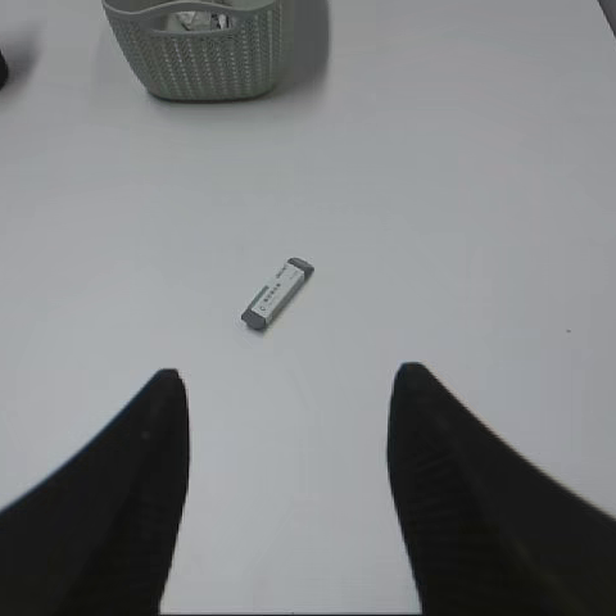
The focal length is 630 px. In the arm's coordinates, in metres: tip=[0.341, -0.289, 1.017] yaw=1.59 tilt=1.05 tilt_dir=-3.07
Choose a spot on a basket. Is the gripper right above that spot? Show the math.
Basket: pixel (235, 63)
Where the gripper would land: (324, 614)
Error right in the image ≈ -0.051 m
Error up in the image ≈ 0.380 m
Image right, in the arm's axes = (cos(yaw), sin(yaw)) = (cos(1.59), sin(1.59)) = (-0.019, 1.000)
Image up, in the arm's axes = (-sin(yaw), cos(yaw)) = (-1.000, -0.019)
Move = error right × image right + error up × image up = -0.051 × (-0.019, 1.000) + 0.380 × (-1.000, -0.019) = (-0.379, -0.058) m
New position = tip + move = (0.341, -0.289) + (-0.379, -0.058) = (-0.038, -0.347) m
Distance to move = √((-0.379)² + (-0.058)²) = 0.383 m
Lined up (within 0.02 m)? 0.383 ≥ 0.02, so no
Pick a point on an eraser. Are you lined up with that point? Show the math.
Eraser: pixel (270, 302)
Where the gripper would land: (324, 614)
Error right in the image ≈ -0.026 m
Error up in the image ≈ 0.179 m
Image right, in the arm's axes = (cos(yaw), sin(yaw)) = (cos(1.59), sin(1.59)) = (-0.019, 1.000)
Image up, in the arm's axes = (-sin(yaw), cos(yaw)) = (-1.000, -0.019)
Move = error right × image right + error up × image up = -0.026 × (-0.019, 1.000) + 0.179 × (-1.000, -0.019) = (-0.179, -0.029) m
New position = tip + move = (0.341, -0.289) + (-0.179, -0.029) = (0.162, -0.318) m
Distance to move = √((-0.179)² + (-0.029)²) = 0.181 m
Lined up (within 0.02 m)? 0.181 ≥ 0.02, so no
